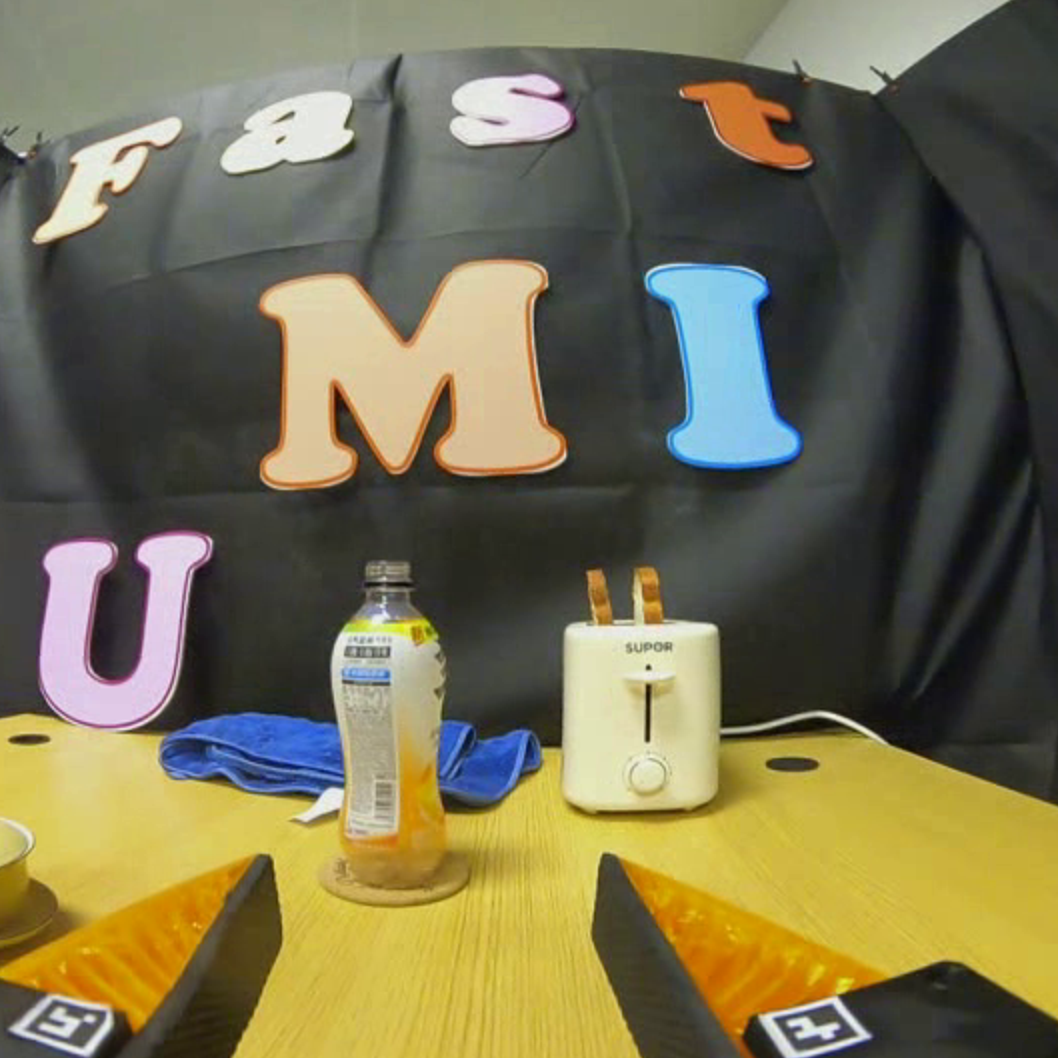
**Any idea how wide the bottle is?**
5.8 centimeters

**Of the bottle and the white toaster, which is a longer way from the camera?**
the white toaster

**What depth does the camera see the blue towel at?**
59.8 centimeters

